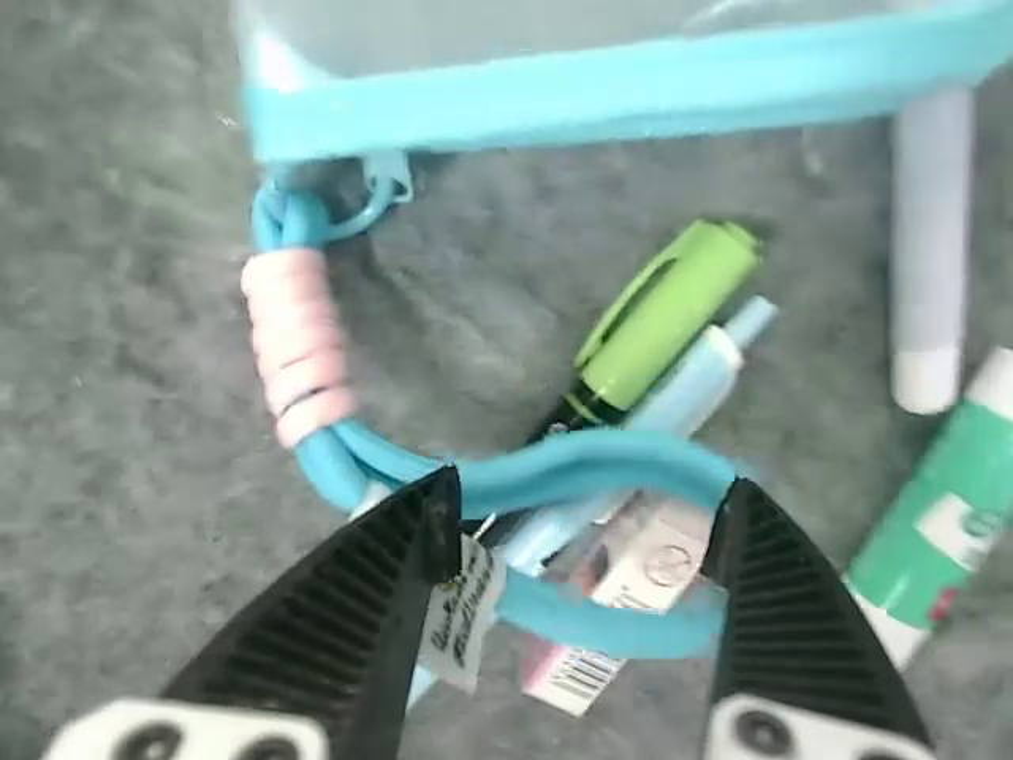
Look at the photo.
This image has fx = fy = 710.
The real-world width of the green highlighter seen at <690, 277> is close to 1.6 centimeters.
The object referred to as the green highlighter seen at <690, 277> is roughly 5.3 centimeters long.
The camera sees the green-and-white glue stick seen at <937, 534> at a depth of 14.7 centimeters.
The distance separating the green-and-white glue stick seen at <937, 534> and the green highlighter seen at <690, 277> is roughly 7.4 centimeters.
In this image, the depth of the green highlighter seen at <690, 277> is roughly 13.5 centimeters.
